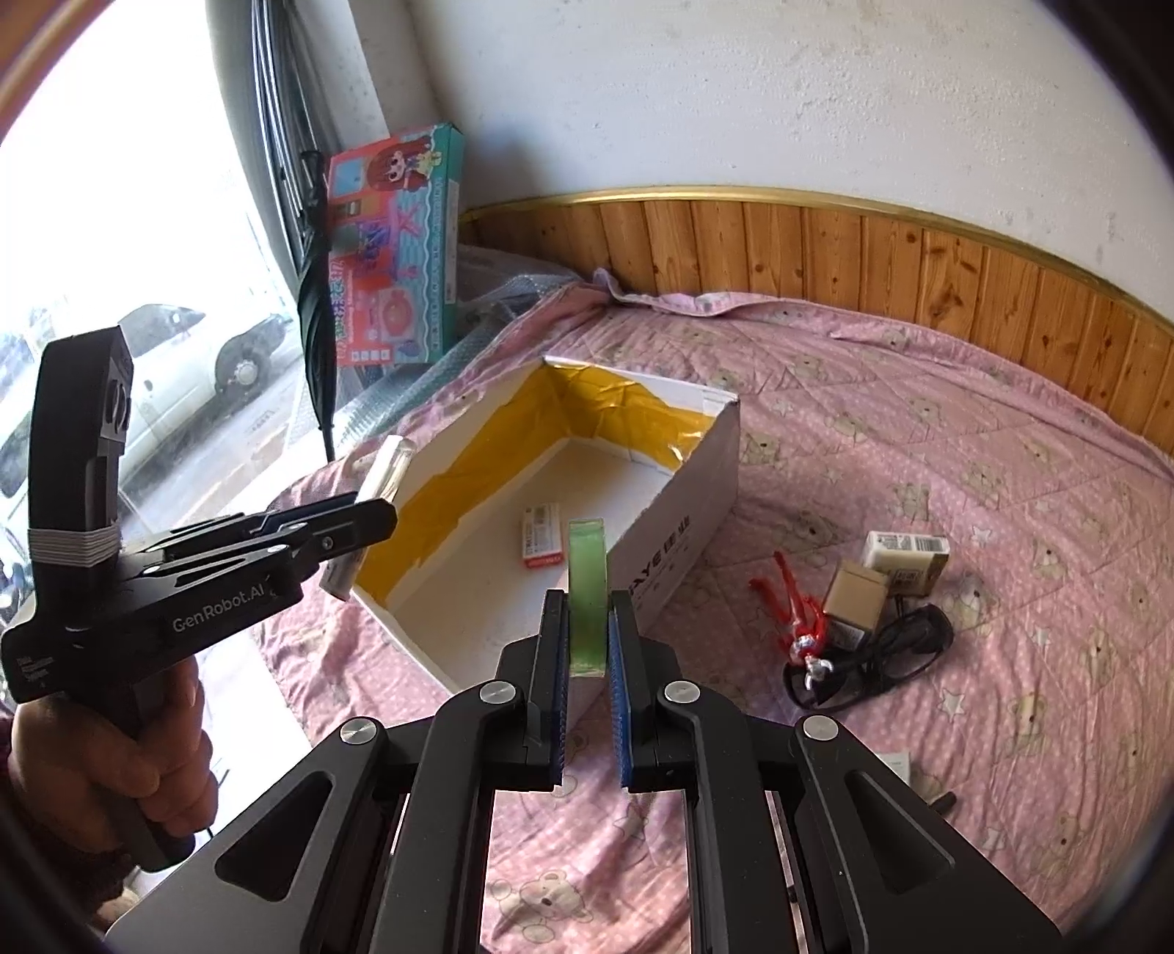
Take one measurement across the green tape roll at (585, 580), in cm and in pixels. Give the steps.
Physical span ≈ 4.4 cm
Edge pixels: (587, 519), (590, 677)
Span in pixels = √((590 − 587)² + (677 − 519)²) = 158 px
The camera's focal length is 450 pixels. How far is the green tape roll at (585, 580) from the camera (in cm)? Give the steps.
Depth = focal length × physical span ÷ span in pixels = 450 × 4.4 ÷ 158 = 12.5 cm
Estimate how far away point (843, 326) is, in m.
0.568
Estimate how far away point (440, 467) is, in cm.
42.1
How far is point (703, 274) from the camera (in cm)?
69.0
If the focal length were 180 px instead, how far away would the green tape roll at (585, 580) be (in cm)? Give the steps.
Depth = focal length × physical span ÷ span in pixels = 180 × 4.4 ÷ 158 = 5.0 cm
